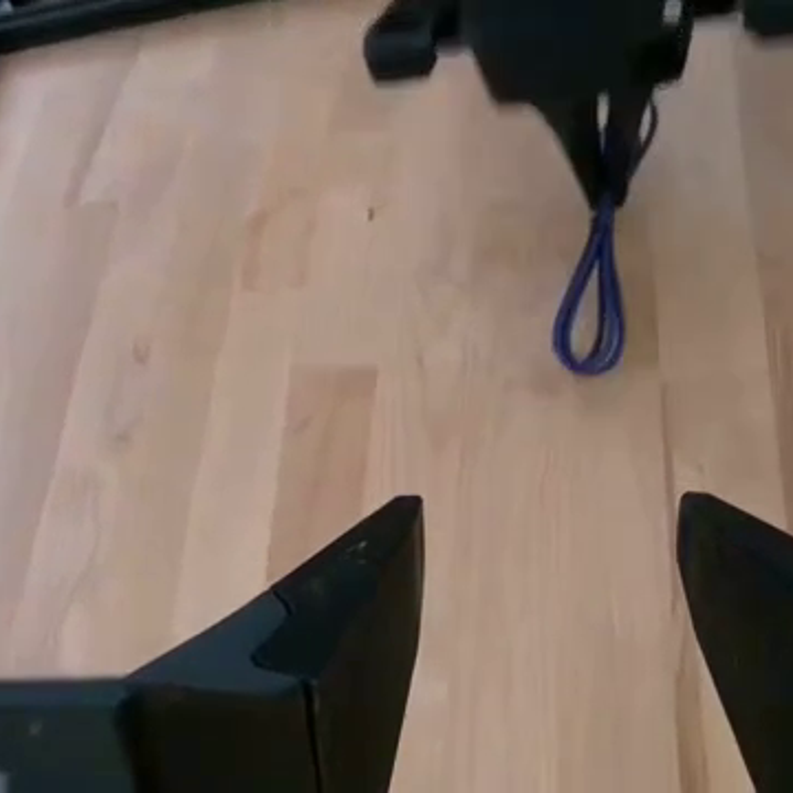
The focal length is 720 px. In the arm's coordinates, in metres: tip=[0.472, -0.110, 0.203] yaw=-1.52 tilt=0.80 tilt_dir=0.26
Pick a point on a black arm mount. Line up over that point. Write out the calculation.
Black arm mount: at (567, 53)
Going straight down, the gripper lands at: (621, 651)
Error right in the picture ≈ 0.005 m (measured parallel to the ground, though from here the point appears left of the landing spot)
Error up in the picture ≈ 0.160 m
Picture right, in the arm's axes = (cos(yaw), sin(yaw)) = (cos(-1.52), sin(-1.52)) = (0.051, -0.999)
Picture up, in the arm's axes = (-sin(yaw), cos(yaw)) = (0.999, 0.051)
Move = error right × picture right + error up × picture up = 0.005 × (0.051, -0.999) + 0.160 × (0.999, 0.051) = (0.160, 0.003) m
Target = tip + move = (0.472, -0.110) + (0.160, 0.003) = (0.632, -0.107) m
Length of the move = √(0.160² + 0.003²) = 0.160 m
Lined up before the move (within 0.02 m)? 0.160 ≥ 0.02, so no
